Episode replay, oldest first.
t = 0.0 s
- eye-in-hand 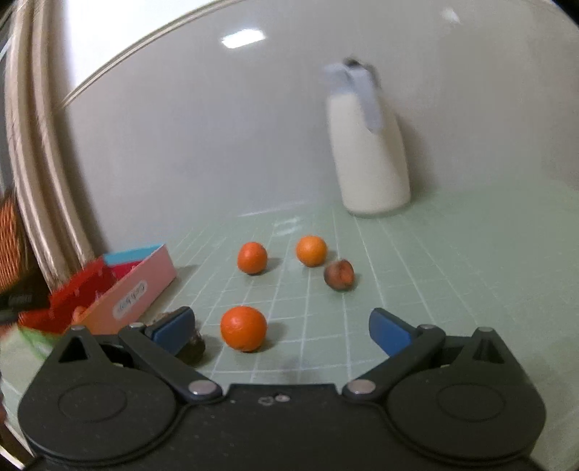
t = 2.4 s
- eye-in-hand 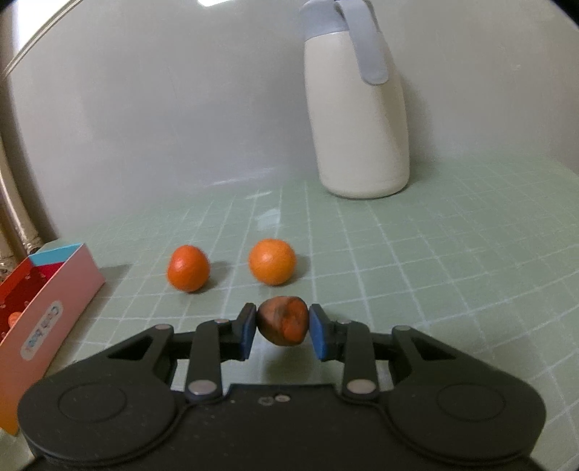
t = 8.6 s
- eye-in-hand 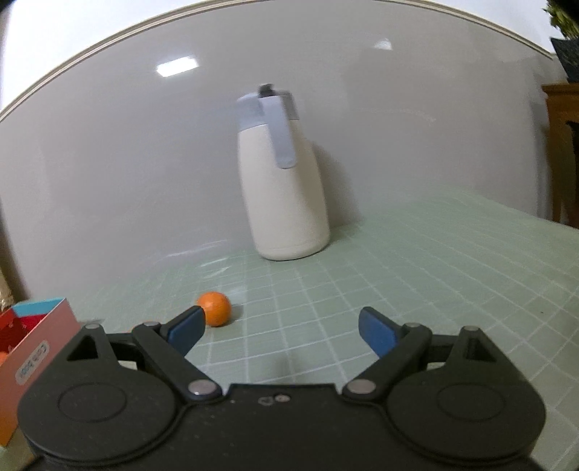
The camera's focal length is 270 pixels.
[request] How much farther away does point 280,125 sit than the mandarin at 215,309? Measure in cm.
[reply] about 4.9 cm
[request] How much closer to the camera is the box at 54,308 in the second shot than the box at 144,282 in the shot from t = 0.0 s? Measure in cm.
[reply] 13.2 cm
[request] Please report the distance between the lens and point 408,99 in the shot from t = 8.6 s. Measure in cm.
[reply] about 47.1 cm
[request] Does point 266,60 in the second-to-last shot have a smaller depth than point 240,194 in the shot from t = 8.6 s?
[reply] yes
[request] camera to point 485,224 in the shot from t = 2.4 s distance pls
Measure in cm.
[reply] about 22.3 cm
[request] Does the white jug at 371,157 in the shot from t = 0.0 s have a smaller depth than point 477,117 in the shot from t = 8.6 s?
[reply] yes
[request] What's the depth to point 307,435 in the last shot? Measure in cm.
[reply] about 4.3 cm
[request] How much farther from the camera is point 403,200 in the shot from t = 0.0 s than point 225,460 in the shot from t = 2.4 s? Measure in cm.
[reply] 37.3 cm
